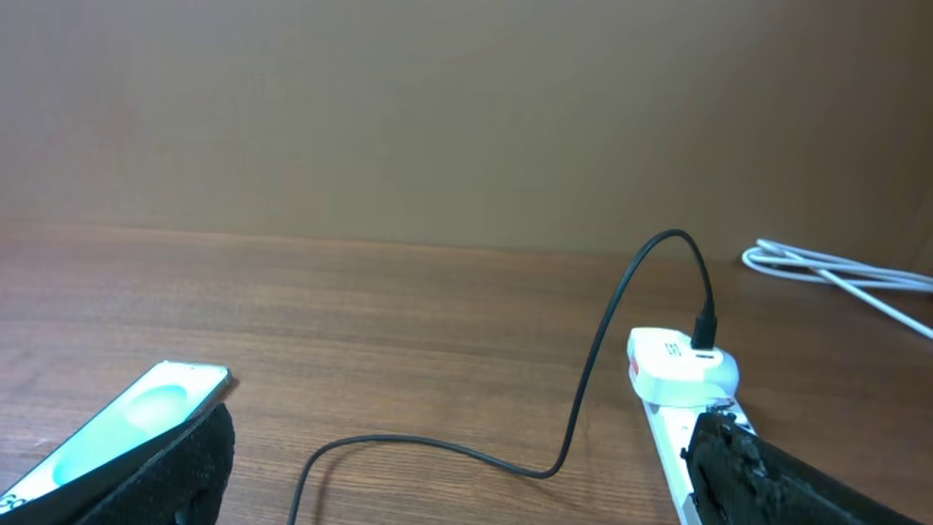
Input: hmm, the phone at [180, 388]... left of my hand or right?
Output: left
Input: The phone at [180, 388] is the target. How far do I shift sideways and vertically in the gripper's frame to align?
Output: 21.9 centimeters left / 16.9 centimeters down
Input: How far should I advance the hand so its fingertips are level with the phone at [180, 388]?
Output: 21.6 centimeters
